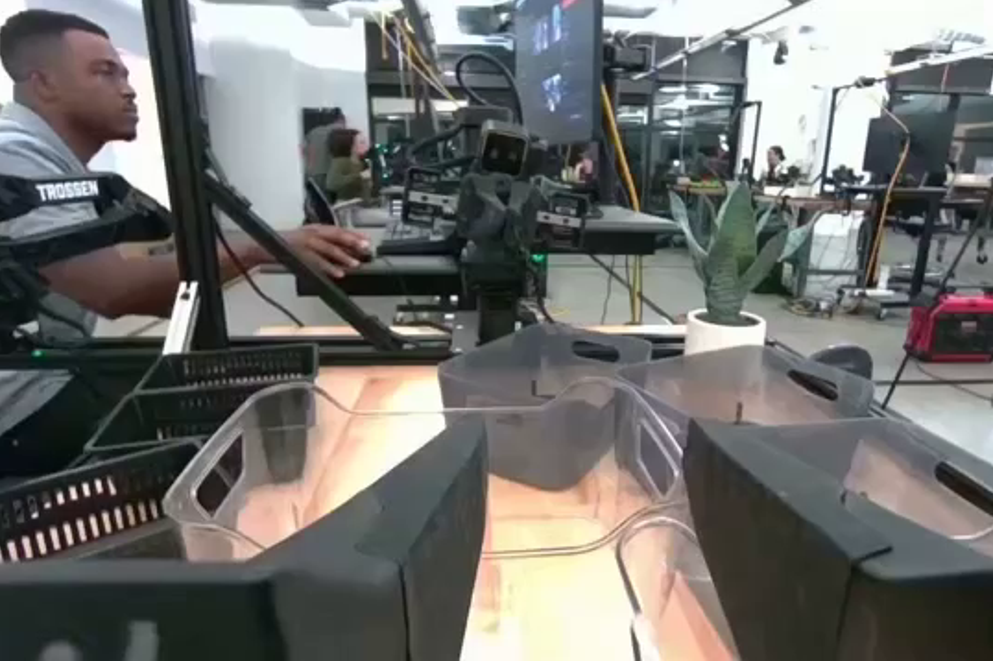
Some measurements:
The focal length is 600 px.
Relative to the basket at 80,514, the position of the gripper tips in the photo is higher.
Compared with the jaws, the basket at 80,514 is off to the left.
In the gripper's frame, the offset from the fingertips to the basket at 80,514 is 318 mm to the left, 198 mm down and 232 mm forward.
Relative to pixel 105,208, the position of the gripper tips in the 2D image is lower.
